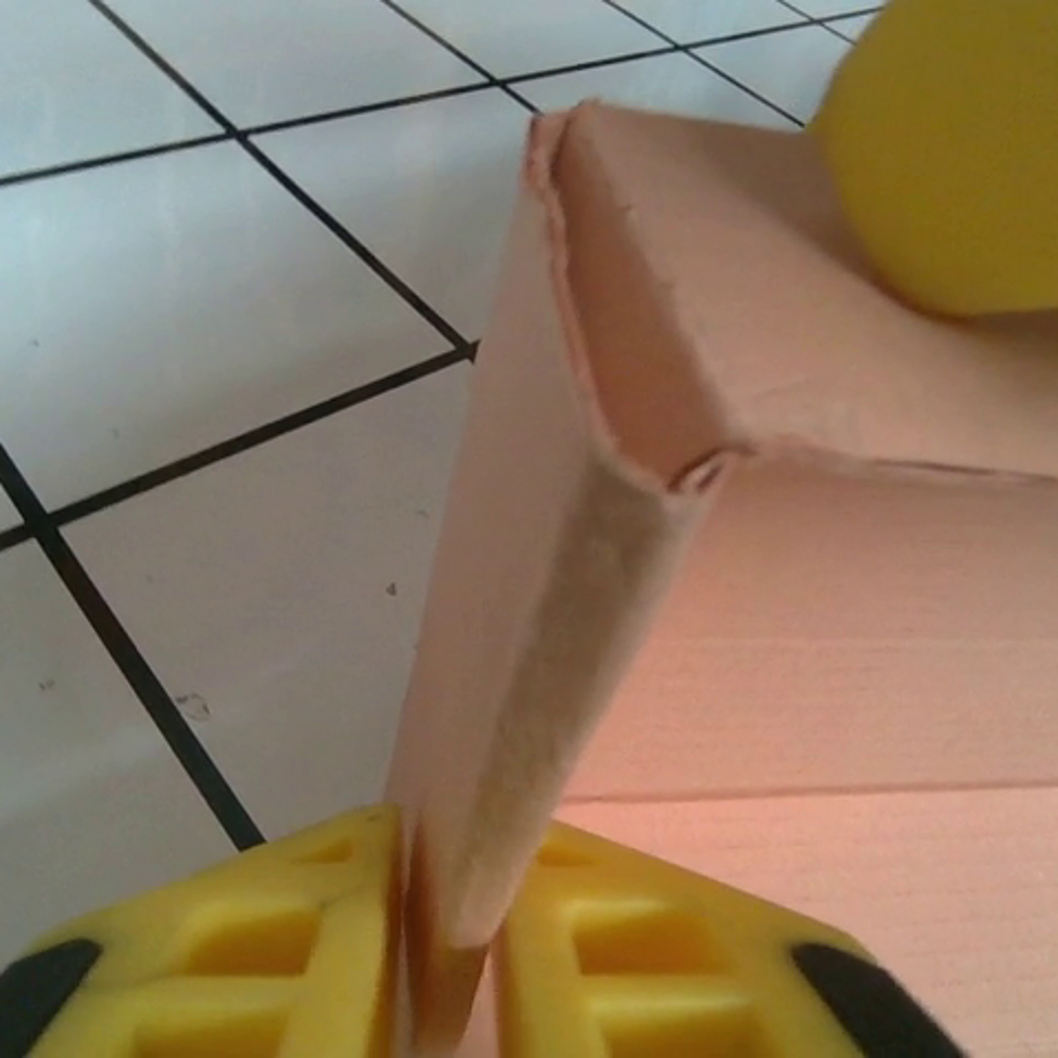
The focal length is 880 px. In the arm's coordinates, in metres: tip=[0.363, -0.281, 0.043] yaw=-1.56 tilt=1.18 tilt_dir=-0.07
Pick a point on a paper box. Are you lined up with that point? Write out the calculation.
Paper box: at (704, 364)
Where the gripper would land, going straight down: (445, 851)
Offset right in the picture ≈ 0.001 m
Offset up in the picture ≈ 0.004 m
Picture right, in the arm's axes = (cos(yaw), sin(yaw)) = (cos(-1.56), sin(-1.56)) = (0.011, -1.000)
Picture up, in the arm's axes = (-sin(yaw), cos(yaw)) = (1.000, 0.011)
Move = offset right × picture right + offset up × picture up = 0.001 × (0.011, -1.000) + 0.004 × (1.000, 0.011) = (0.004, -0.001) m
Goal = tip + move = (0.363, -0.281) + (0.004, -0.001) = (0.367, -0.282) m
Distance to move = √(0.004² + (-0.001)²) = 0.004 m
Lined up (within 0.02 m)? 0.004 < 0.02, so yes
